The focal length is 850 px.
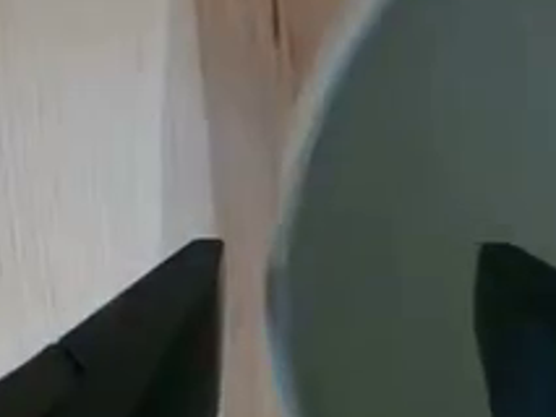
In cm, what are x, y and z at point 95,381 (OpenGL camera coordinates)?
(-1.5, -1.4, -7.0)

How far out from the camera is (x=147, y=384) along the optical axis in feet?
0.227

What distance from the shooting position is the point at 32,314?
7.73 inches

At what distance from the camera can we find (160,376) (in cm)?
7.1

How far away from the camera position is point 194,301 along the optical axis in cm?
8.7

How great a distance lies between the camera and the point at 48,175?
0.594 feet

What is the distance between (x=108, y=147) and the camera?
179 millimetres

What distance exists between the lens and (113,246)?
0.190m

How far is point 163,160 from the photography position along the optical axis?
0.182 metres

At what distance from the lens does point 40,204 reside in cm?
18.4

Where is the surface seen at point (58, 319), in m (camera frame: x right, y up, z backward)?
(-0.050, -0.025, -0.197)

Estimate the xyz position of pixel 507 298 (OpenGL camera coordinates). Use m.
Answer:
(0.025, -0.010, -0.094)
